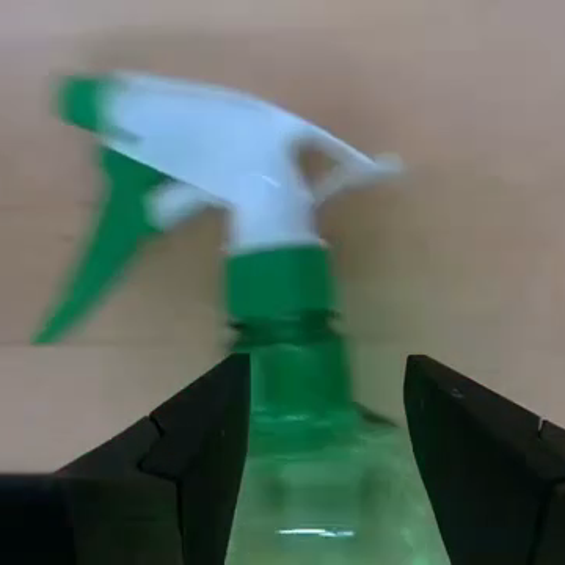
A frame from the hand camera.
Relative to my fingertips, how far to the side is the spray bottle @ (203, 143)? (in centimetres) Roughly 3 cm to the left.
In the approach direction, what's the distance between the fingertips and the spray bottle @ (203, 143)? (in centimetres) Estimated 3 cm.
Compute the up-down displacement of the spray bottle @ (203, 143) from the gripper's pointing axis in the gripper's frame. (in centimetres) A correction of 5 cm up.
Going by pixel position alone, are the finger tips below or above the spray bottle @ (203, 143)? In the picture, the finger tips are below the spray bottle @ (203, 143).
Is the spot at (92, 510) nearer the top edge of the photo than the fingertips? No.
